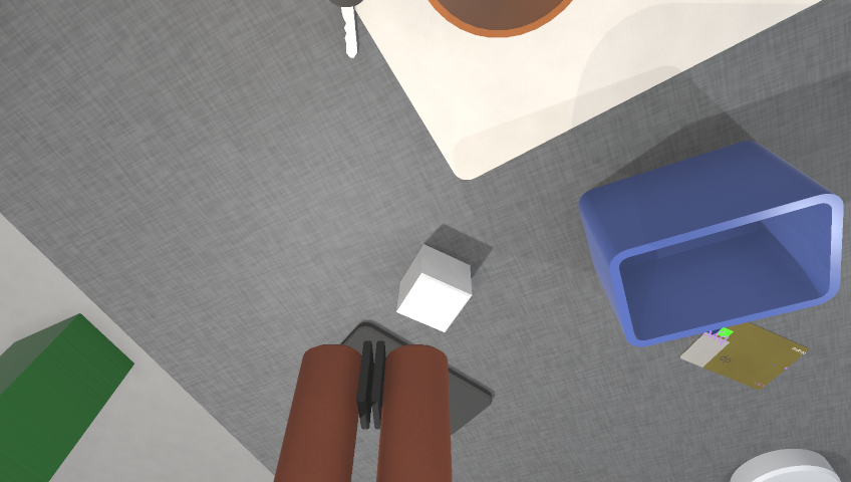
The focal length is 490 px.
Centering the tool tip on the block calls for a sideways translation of 0.017 metres right.
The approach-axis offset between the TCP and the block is 0.164 metres.
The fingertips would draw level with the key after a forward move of 0.224 metres.
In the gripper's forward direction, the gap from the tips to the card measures 0.181 metres.
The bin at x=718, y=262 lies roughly 0.302 metres from the fingertips.
